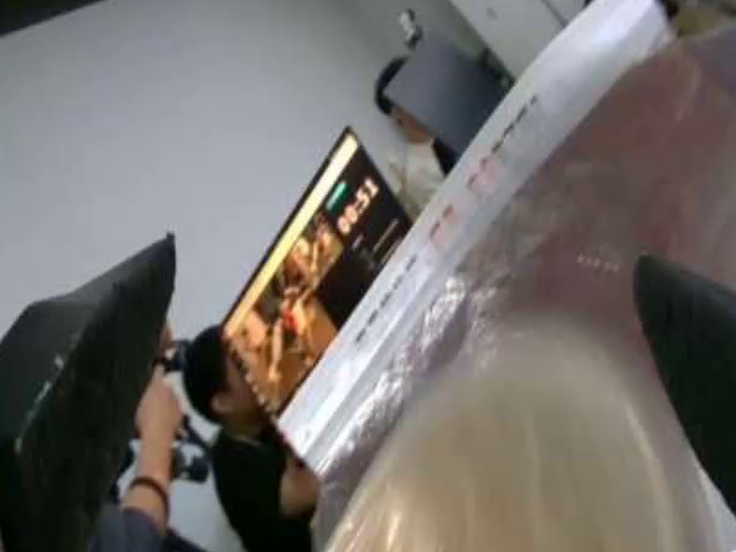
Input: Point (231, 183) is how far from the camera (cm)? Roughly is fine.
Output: approx. 394 cm
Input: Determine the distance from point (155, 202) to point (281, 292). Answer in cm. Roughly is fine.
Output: approx. 228 cm
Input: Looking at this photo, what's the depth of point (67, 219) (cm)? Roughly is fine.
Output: approx. 316 cm
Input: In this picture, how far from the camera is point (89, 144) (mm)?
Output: approx. 3457 mm
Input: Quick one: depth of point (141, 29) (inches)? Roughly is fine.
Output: approx. 163 in
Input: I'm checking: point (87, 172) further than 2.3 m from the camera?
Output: yes
